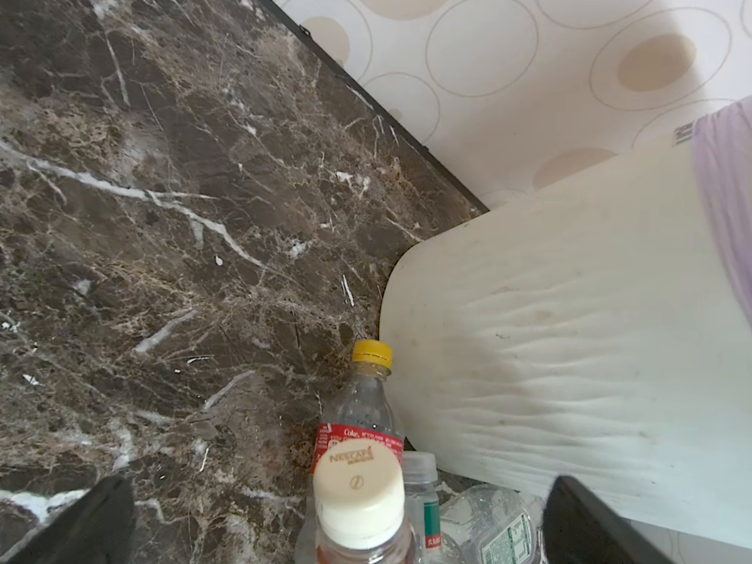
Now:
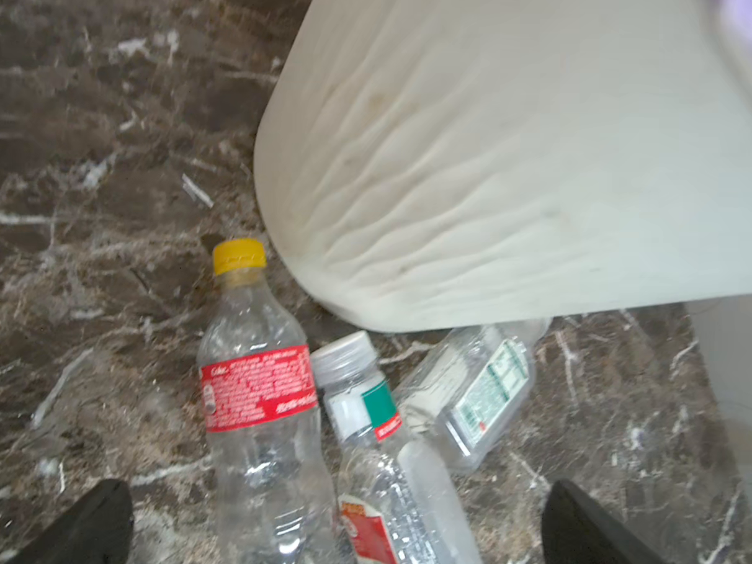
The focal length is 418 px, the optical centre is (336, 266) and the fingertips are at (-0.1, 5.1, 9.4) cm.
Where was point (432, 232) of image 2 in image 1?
[546, 409]
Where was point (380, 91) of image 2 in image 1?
[550, 311]
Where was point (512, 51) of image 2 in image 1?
[659, 341]
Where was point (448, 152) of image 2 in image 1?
[588, 369]
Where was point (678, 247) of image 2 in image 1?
[716, 490]
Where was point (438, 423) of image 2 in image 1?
[468, 556]
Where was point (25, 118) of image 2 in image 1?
[275, 193]
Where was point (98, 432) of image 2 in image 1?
[236, 437]
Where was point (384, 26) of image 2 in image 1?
[572, 282]
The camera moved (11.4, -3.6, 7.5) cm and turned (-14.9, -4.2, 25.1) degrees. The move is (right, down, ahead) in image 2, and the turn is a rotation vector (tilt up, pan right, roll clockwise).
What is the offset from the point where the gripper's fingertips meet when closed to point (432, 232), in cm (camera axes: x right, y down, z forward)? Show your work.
In image 1: (546, 409)
Lens distortion: small
Corrected for the turn = (546, 409) rotated by (14.9, 4.2, -25.1) degrees = (598, 193)
Shift in x = 598 - 432 = 166 px
Pixels from centre = 598 - 336 = 262 px
Depth = (focal length × move right - pixels from centre × move ahead) / shift = (418 × 11.4 - 262 × 7.5) / 166 = (4765.2 - 1965) / 166 = 2800.2 / 166 = 16.9 cm
Right of the camera = (x - centre x) × depth / focal length = (432 - 336) × 16.9 / 418 = 3.9 cm
Down from the camera = (y - centre y) × depth / focal length = (232 - 266) × 16.9 / 418 = -1.4 cm
Offset = (right, down, depth) - fingertips = (3.9, -1.4, 16.9) - (-0.1, 5.1, 9.4) = (4.0, -6.5, 7.5) cm
Would closing now pinch that exact spot? no
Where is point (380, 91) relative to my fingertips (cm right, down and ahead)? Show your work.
In image 1: (550, 311)
Lens distortion: small
Corrected for the turn = (550, 311) rotated by (14.9, 4.2, -25.1) degrees = (572, 94)
Shift in x = 572 - 380 = 192 px
Pixels from centre = 572 - 336 = 236 px
Depth = (focal length × move right - pixels from centre × move ahead) / shift = (418 × 11.4 - 236 × 7.5) / 192 = (4765.2 - 1770) / 192 = 2995.2 / 192 = 15.6 cm
Right of the camera ≈ 1.6 cm
Down from the camera ≈ -6.1 cm
Offset = (right, down, depth) - fingertips = (1.6, -6.1, 15.6) - (-0.1, 5.1, 9.4) = (1.7, -11.2, 6.2) cm
Would closing now pinch that exact spot? no
